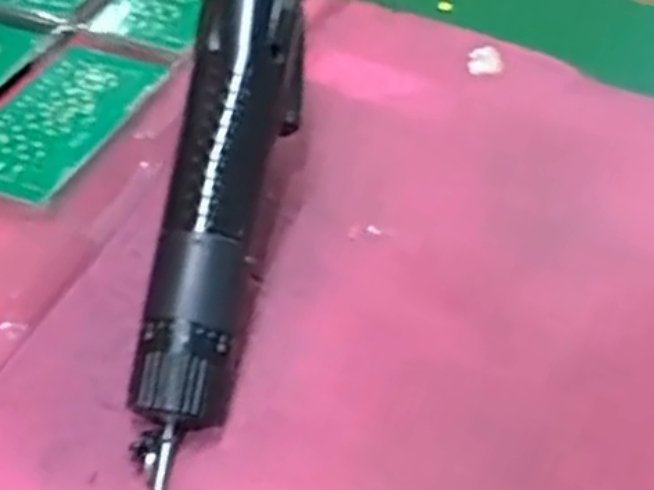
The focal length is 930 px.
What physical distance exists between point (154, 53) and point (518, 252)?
19.6 centimetres

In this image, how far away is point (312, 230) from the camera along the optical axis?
0.389 meters

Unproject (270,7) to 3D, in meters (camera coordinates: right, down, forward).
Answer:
(-0.021, -0.089, 0.349)

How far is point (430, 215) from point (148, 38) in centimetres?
17.2

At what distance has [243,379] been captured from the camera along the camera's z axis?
1.109 ft

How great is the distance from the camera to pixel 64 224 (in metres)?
0.377

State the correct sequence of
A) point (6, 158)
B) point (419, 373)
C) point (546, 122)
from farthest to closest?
point (546, 122) → point (6, 158) → point (419, 373)

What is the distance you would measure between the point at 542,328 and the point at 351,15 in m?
0.208

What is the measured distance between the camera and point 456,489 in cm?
31.7

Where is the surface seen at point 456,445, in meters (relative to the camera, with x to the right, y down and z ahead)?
(0.045, 0.070, 0.329)

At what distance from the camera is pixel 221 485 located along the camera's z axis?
1.018ft

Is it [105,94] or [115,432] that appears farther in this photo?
[105,94]

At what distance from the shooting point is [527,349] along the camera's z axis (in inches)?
14.25

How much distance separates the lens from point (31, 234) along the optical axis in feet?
1.221

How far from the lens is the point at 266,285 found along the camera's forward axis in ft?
1.212

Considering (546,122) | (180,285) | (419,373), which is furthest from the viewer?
(546,122)

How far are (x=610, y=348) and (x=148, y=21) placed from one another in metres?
0.271

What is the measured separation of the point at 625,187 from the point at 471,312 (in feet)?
0.337

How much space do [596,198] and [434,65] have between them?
0.108 meters

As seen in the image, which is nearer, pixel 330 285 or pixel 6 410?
pixel 6 410

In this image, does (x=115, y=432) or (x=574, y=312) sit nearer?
(x=115, y=432)

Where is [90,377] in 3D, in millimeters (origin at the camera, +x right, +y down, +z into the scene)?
(-87, 49, 337)

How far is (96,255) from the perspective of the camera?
374 mm
